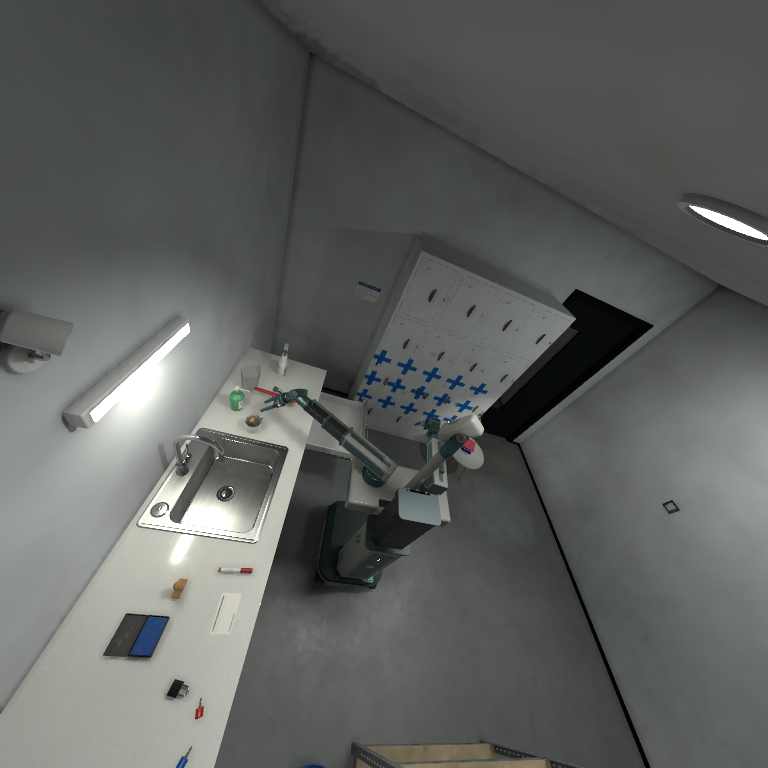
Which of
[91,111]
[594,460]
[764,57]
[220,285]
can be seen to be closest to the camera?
[764,57]

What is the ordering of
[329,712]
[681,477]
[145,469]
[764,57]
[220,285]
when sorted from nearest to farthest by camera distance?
[764,57]
[145,469]
[220,285]
[329,712]
[681,477]

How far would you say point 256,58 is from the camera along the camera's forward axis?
1.05 m

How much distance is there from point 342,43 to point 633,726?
4.47 m

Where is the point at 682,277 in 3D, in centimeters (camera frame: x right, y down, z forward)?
(256.5, -91.5, 233.4)

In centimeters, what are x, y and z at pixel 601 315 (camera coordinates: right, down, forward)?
(211.5, -66.6, 264.2)

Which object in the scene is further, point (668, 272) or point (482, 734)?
point (668, 272)

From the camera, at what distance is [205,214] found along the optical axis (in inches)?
40.71

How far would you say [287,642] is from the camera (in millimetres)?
1740

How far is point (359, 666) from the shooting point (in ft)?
5.86

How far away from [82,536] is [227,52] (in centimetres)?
165.9

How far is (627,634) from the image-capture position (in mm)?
2282

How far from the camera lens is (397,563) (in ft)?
7.55

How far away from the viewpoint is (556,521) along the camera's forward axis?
10.299 ft

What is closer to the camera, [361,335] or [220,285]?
[220,285]

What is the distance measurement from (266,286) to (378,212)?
40.47 inches

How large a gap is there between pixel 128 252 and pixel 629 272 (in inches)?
128.40

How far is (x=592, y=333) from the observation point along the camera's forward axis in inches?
109.40

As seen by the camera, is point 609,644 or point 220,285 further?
point 609,644

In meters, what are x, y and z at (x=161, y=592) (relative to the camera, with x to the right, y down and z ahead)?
(-0.870, 0.816, 1.063)

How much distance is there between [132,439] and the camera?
1009 mm

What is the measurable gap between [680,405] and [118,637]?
3879mm

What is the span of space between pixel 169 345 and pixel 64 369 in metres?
0.32
